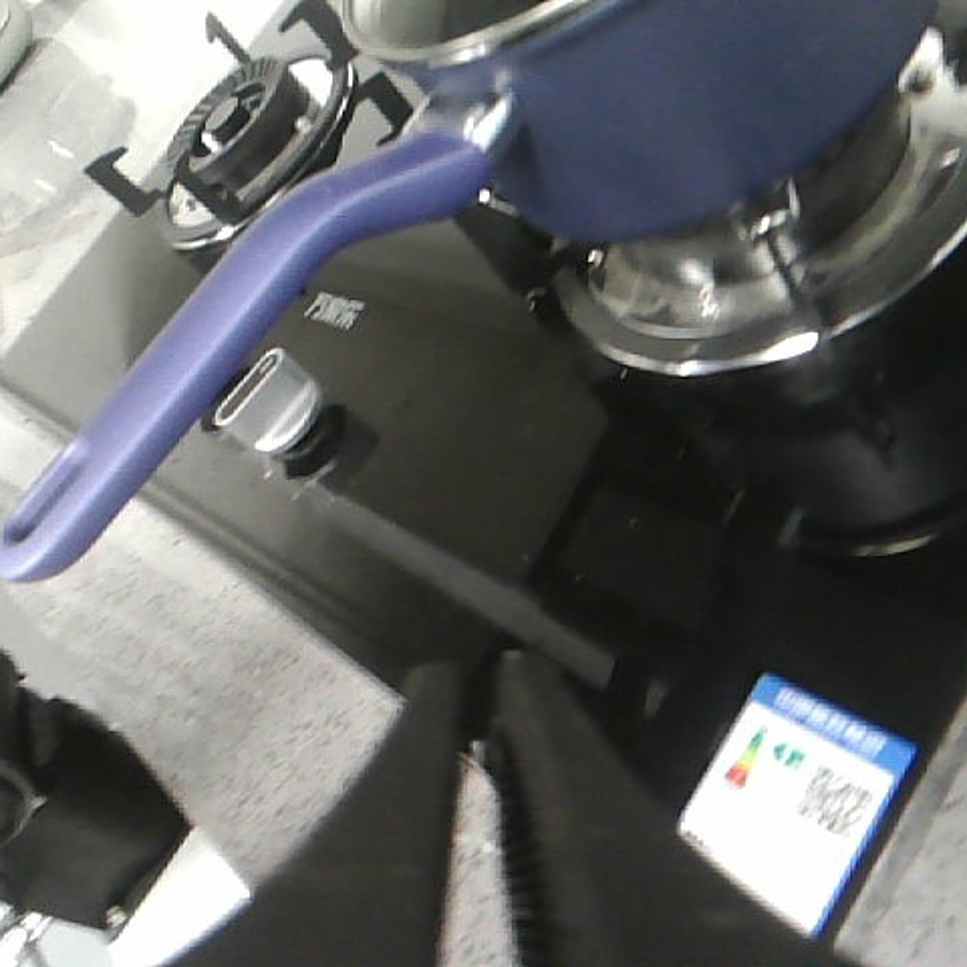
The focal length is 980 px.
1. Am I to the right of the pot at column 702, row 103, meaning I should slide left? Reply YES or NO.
NO.
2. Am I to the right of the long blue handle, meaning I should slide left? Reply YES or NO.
YES.
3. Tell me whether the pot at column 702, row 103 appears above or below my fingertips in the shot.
In the shot, the pot at column 702, row 103 is above the fingertips.
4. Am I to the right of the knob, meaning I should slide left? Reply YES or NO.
YES.
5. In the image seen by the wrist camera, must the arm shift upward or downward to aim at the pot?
Direction: up.
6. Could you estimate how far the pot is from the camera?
Roughly 11 inches.
